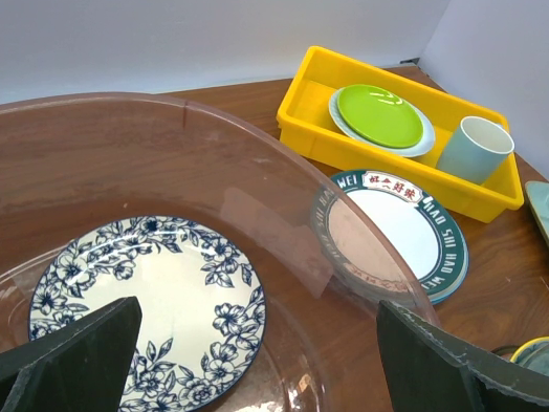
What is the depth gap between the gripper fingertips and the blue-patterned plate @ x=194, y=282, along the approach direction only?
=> 174 millimeters
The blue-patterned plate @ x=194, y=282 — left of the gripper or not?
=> yes
